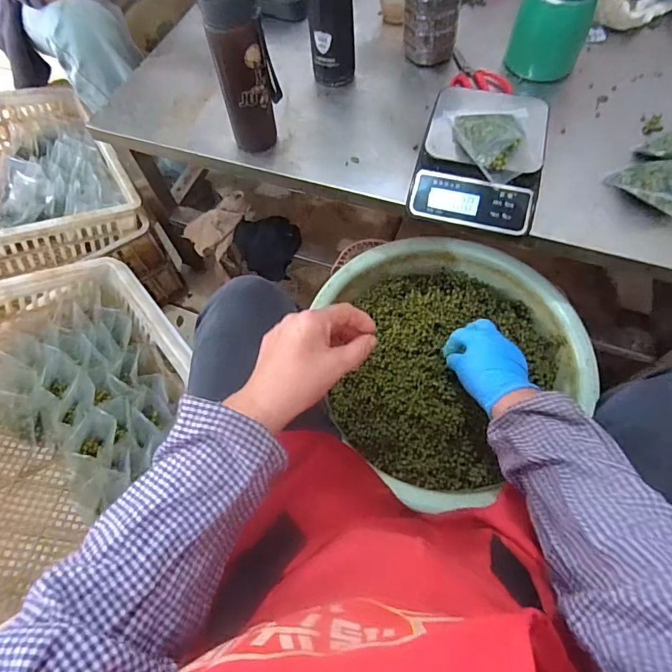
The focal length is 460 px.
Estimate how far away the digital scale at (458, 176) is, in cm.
59.7
